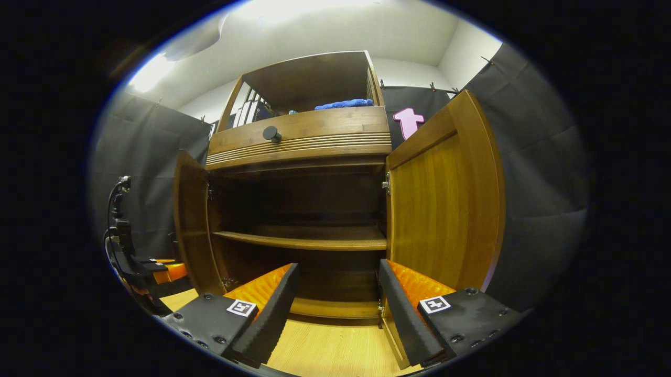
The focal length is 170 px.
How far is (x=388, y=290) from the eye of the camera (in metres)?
0.103

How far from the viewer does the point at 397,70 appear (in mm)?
920

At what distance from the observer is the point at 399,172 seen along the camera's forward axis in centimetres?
28.5

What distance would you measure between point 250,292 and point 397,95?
118.3cm

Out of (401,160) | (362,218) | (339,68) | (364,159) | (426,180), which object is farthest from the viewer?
(362,218)

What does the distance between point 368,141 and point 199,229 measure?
52.0 centimetres

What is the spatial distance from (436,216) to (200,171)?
0.542 metres

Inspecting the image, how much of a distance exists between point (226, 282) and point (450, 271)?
616mm

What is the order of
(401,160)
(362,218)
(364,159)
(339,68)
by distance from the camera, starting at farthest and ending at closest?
(362,218), (339,68), (364,159), (401,160)

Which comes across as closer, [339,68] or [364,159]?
[364,159]

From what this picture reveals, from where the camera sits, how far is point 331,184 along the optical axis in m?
0.755

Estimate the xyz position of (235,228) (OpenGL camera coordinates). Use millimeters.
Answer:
(-375, -149, -531)

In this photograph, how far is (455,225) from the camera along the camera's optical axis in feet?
0.396

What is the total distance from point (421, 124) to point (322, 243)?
0.874 m

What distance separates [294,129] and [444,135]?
13.32 inches

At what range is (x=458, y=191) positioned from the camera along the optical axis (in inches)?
4.60

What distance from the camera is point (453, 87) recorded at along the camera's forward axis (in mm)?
819

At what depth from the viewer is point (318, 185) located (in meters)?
0.760

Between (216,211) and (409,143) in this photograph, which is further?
(216,211)

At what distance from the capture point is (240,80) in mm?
474

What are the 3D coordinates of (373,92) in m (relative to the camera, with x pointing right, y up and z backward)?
(0.117, 0.359, -0.437)

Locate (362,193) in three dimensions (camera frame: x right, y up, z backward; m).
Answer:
(0.116, -0.007, -0.744)

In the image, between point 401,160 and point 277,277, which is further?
point 401,160
